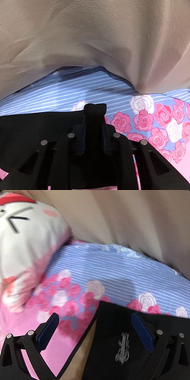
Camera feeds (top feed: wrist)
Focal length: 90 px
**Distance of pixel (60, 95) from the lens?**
About 13.6 centimetres.

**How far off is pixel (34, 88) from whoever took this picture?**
About 15.0 centimetres.

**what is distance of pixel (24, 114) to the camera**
About 12.9 centimetres.

